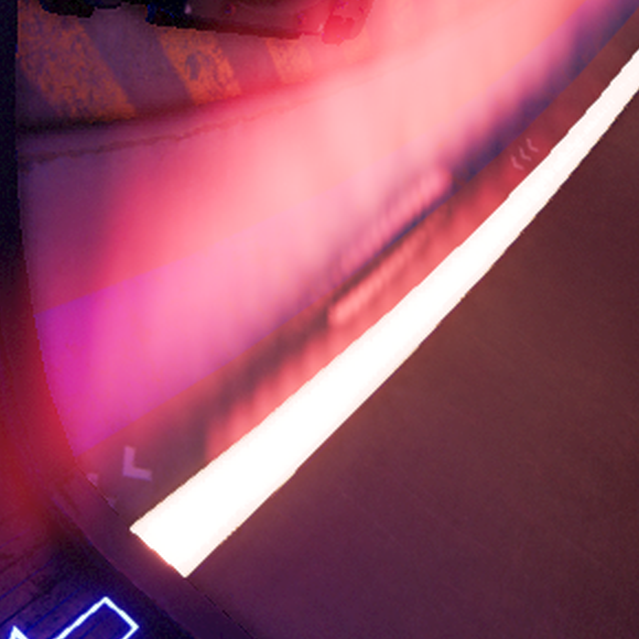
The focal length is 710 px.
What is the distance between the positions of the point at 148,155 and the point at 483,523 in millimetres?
6593

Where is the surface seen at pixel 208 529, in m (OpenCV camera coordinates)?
(-1.29, 2.46, 8.84)

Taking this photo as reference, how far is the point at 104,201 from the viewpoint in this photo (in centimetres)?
802

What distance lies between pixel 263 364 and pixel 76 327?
2.86 meters

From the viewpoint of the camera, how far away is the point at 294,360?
10495 mm

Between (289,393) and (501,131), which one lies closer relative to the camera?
(289,393)

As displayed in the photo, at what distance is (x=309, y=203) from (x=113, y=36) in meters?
4.39

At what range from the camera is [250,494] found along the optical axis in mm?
9482

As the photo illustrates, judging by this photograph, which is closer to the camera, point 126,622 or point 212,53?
point 126,622

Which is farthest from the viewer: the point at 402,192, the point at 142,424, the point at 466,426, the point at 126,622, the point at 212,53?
the point at 402,192

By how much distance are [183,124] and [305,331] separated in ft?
11.8

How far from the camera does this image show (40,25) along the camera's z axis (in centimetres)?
719

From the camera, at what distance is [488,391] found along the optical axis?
39.6 ft

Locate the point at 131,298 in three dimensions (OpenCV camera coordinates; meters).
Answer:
(-2.21, -0.29, 8.66)

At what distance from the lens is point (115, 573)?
6.79m

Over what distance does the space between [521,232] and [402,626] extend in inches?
403

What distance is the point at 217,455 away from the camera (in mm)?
8914

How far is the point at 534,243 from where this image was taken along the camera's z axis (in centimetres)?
1554

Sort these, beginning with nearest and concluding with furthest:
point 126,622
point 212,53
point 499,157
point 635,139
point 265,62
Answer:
1. point 126,622
2. point 212,53
3. point 265,62
4. point 499,157
5. point 635,139

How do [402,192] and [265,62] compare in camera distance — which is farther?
[402,192]

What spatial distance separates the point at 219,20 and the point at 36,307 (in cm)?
371

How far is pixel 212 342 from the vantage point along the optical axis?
9675 millimetres

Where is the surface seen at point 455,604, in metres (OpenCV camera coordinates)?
(1.68, 3.42, 8.80)
